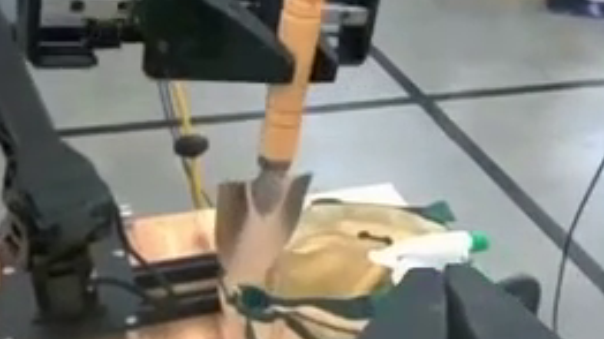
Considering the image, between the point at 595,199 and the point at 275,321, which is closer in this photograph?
the point at 275,321

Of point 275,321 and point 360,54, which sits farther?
point 275,321

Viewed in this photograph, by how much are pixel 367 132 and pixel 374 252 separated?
239.5 centimetres

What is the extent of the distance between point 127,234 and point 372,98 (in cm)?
248.1

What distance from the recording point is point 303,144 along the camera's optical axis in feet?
9.47

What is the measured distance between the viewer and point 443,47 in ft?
12.61

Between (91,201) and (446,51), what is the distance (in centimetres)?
330.8

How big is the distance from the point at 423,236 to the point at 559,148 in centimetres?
247.8

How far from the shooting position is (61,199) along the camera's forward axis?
0.65m

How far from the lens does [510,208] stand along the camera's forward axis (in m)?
2.53

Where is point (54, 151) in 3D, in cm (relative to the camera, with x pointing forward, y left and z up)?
(66.1, 21.0, 1.6)

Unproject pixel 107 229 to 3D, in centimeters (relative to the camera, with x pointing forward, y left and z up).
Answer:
(68.9, 17.3, -5.4)

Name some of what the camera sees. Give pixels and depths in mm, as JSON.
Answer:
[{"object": "wooden-handled trowel", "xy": [280, 98], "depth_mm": 321}]

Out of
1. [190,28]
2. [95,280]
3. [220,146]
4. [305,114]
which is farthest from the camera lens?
[305,114]

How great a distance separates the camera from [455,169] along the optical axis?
9.041ft

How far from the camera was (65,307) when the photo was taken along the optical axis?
0.71m

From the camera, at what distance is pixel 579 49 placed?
3.87 meters

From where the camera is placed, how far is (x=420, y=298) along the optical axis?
9.0cm
